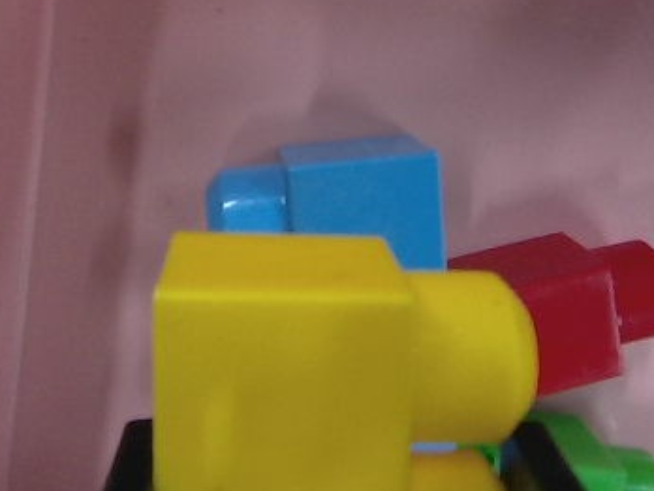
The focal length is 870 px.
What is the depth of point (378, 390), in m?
0.125
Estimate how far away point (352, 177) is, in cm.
21.8
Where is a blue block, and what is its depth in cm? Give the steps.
Location: (361, 187)
Endpoints: (207, 202), (440, 202)
Size in pixels = 440 - 207 = 233 px
Real size ≈ 5.9 cm
Depth = focal length · real size / size in pixels = 870 · 5.9 / 233 = 22.0 cm
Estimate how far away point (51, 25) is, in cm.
23.7
